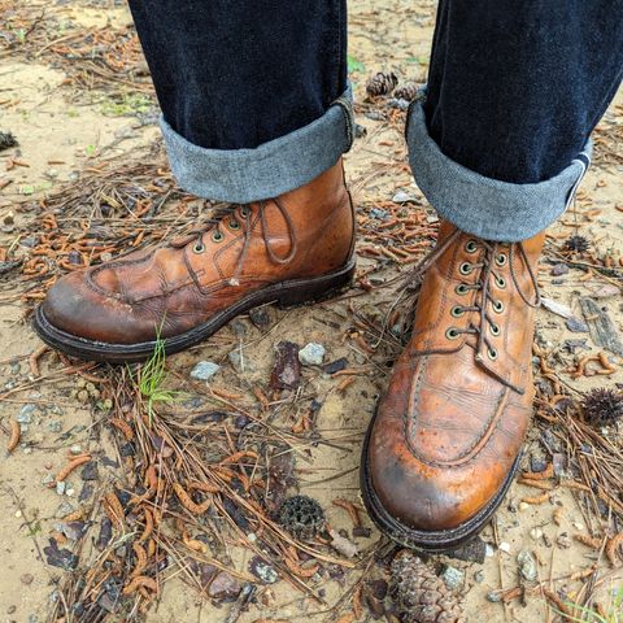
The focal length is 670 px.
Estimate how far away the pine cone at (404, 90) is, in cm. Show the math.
Edge pixels: (393, 91), (418, 91)
Physical size ≈ 3.9 cm
Size in pixels = 418 − 393 = 25 px
Depth = focal length × physical size ÷ size in pixels = 670 × 3.9 ÷ 25 = 104.5 cm
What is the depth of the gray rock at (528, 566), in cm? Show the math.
Edge pixels: (524, 550), (529, 581)
Physical size ≈ 2.2 cm
Size in pixels = √((529 − 524)² + (581 − 550)²) = 31 px
Depth = focal length × physical size ÷ size in pixels = 670 × 2.2 ÷ 31 = 47.5 cm
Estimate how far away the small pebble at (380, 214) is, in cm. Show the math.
Edge pixels: (370, 211), (388, 215)
Physical size ≈ 2.2 cm
Size in pixels = √((388 − 370)² + (215 − 211)²) = 18 px
Depth = focal length × physical size ÷ size in pixels = 670 × 2.2 ÷ 18 = 81.9 cm
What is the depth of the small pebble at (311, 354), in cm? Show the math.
Edge pixels: (298, 354), (325, 354)
Physical size ≈ 2.4 cm
Size in pixels = 325 − 298 = 27 px
Depth = focal length × physical size ÷ size in pixels = 670 × 2.4 ÷ 27 = 59.6 cm
